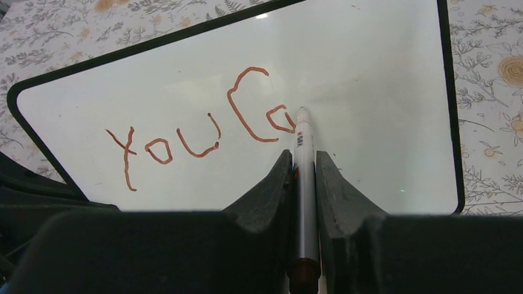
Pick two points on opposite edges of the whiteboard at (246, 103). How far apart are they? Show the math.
Physical span ~ 30.2 cm
Endpoints: (21, 124), (453, 84)
Apparent span = sqrt((453 - 21)**2 + (124 - 84)**2) = 434 px
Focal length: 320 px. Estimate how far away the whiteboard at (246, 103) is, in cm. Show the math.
Depth = focal length * physical span / apparent span = 320 * 30.2 / 434 = 22.3 cm
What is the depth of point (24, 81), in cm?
21.5
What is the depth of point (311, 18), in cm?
19.6
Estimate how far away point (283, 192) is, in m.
0.095
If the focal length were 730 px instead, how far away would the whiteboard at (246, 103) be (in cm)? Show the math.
Depth = focal length * physical span / apparent span = 730 * 30.2 / 434 = 50.8 cm
